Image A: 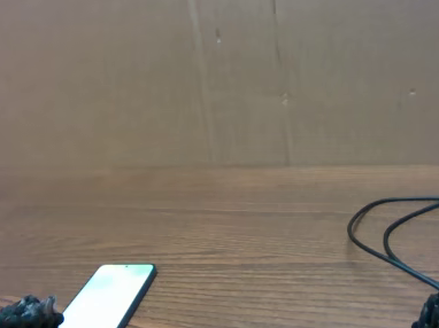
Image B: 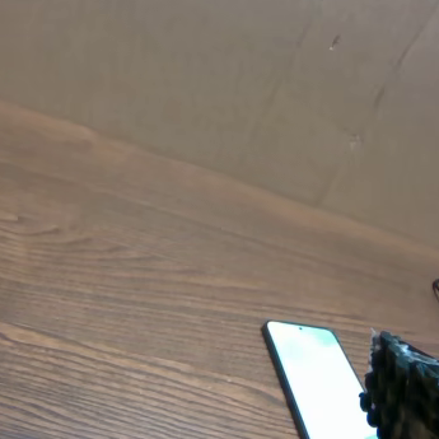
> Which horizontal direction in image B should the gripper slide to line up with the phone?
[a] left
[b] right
b
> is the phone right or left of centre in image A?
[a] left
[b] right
a
